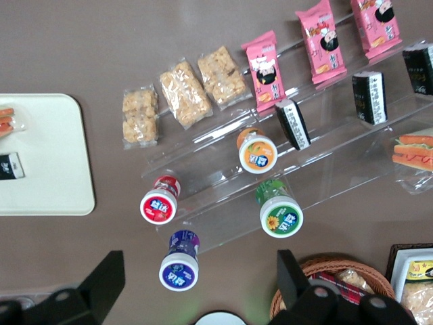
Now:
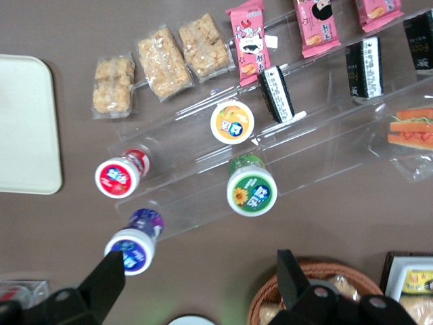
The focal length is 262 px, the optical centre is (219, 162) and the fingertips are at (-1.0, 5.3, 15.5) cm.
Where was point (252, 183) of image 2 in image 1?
[282, 212]
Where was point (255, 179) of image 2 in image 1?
[285, 208]
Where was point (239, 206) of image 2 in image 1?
[272, 230]
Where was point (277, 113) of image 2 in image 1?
[296, 142]
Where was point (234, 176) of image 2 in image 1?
[266, 206]
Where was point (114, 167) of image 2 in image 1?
[156, 199]
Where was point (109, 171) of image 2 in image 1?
[152, 202]
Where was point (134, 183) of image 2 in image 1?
[174, 210]
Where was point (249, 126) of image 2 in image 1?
[274, 157]
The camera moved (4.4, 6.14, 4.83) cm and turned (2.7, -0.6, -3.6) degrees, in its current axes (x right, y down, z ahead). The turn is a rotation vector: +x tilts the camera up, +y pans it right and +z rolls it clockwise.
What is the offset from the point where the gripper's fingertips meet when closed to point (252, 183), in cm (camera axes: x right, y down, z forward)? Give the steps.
In image 1: (282, 212)
Lens distortion: small
Corrected for the turn = (282, 212) rotated by (-2.7, 0.6, 3.6) degrees = (282, 229)
Shift in y = 229 − 183 = 46 px
Pixels from centre = 229 − 162 = 67 px
Depth = (focal length × move down − pixels from centre × move ahead) / shift = (262 × 6.14 − 67 × 4.83) / 46 = (1608.68 − 323.61) / 46 = 1285.07 / 46 = 27.9 cm
Right of the camera = (x − centre x) × depth / focal length = (252 − 219) × 27.9 / 262 = 3.5 cm
Down from the camera = (y − centre y) × depth / focal length = (183 − 162) × 27.9 / 262 = 2.2 cm
From the fingertips = (right, down, depth) − fingertips = (3.5, 2.2, 27.9) − (-1.0, 5.3, 15.5) = (4.5, -3.1, 12.4) cm
Would the fingertips close on that exact spot? no
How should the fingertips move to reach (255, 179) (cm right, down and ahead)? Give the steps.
In image 1: (285, 208)
Lens distortion: small
Corrected for the turn = (285, 208) rotated by (-2.7, 0.6, 3.6) degrees = (285, 225)
Shift in y = 225 − 179 = 46 px
Pixels from centre = 225 − 162 = 63 px
Depth = (focal length × move down − pixels from centre × move ahead) / shift = (262 × 6.14 − 63 × 4.83) / 46 = (1608.68 − 304.29) / 46 = 1304.39 / 46 = 28.4 cm
Right of the camera = (x − centre x) × depth / focal length = (255 − 219) × 28.4 / 262 = 3.9 cm
Down from the camera = (y − centre y) × depth / focal length = (179 − 162) × 28.4 / 262 = 1.8 cm
From the fingertips = (right, down, depth) − fingertips = (3.9, 1.8, 28.4) − (-1.0, 5.3, 15.5) = (4.9, -3.5, 12.9) cm
Would the fingertips close on that exact spot? no
